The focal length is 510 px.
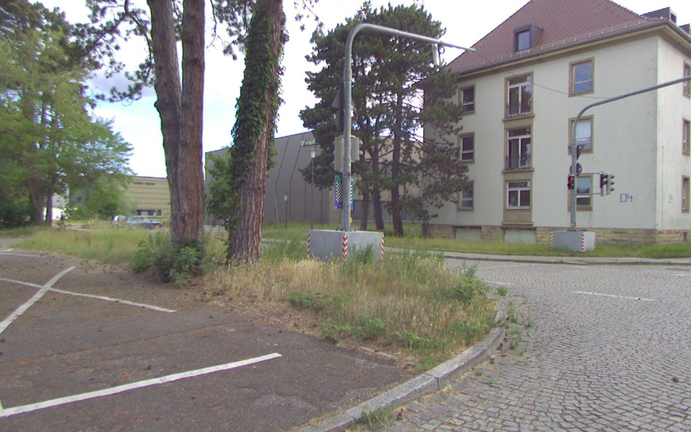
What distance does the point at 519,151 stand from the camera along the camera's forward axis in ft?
116

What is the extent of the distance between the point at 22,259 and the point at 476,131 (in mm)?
31151

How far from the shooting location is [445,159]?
1306 inches

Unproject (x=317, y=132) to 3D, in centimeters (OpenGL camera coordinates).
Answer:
(-199, 566, -3545)

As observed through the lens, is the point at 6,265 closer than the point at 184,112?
No

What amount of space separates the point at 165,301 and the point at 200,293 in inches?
30.3

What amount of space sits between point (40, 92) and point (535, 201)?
34.1 m

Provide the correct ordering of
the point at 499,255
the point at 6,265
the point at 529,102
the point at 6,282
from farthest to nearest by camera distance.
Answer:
1. the point at 529,102
2. the point at 499,255
3. the point at 6,265
4. the point at 6,282

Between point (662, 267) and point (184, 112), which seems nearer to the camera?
point (184, 112)

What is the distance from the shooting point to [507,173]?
35.6m

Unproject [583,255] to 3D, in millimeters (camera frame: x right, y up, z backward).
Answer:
(9849, -1585, -21315)

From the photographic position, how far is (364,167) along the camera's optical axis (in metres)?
33.3

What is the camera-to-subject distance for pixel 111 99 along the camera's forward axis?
49.9 ft

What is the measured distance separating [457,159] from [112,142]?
84.8 feet

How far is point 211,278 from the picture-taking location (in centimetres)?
921

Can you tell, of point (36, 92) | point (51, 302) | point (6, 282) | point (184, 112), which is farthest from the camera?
point (36, 92)

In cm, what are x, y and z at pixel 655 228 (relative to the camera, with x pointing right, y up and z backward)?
(1728, -68, -2889)

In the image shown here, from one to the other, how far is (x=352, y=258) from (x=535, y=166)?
87.7 ft

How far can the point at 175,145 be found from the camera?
10.6 m

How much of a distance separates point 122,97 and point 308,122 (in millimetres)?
21806

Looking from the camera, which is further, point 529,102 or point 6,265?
point 529,102

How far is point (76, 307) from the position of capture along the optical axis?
7.07 meters

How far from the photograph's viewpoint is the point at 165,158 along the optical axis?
10.6 metres
